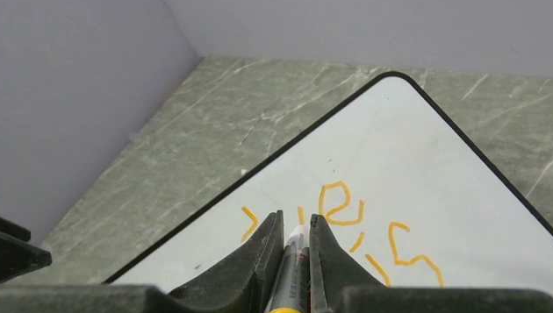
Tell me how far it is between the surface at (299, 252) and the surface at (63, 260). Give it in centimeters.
67.9 centimeters.

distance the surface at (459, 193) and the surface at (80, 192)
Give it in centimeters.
73.6 centimeters.

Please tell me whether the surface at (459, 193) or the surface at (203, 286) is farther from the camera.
The surface at (459, 193).

